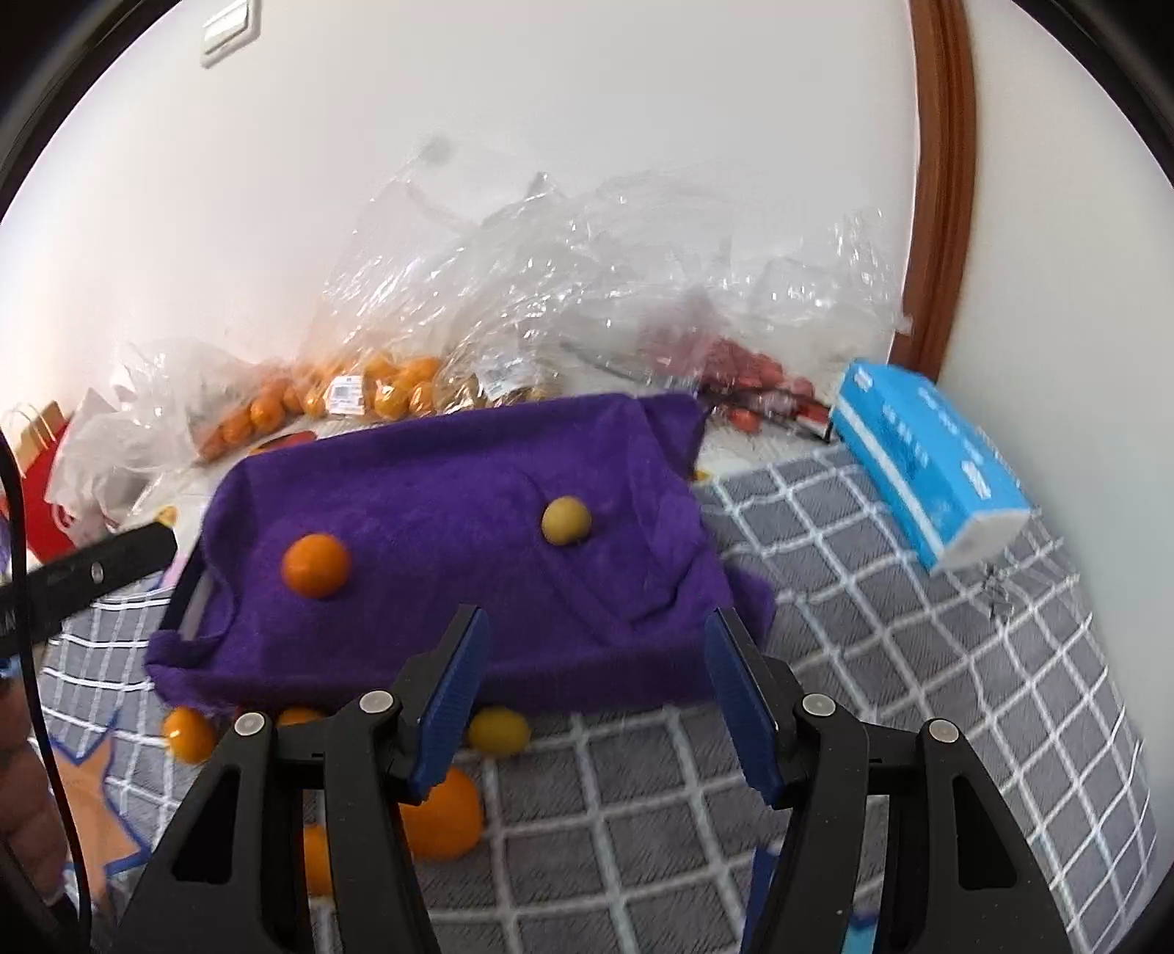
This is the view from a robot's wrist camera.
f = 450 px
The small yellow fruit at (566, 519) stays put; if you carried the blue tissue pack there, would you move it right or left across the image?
Left.
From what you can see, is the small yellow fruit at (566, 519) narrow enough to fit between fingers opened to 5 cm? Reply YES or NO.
YES.
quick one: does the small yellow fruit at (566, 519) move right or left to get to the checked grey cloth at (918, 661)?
Right.
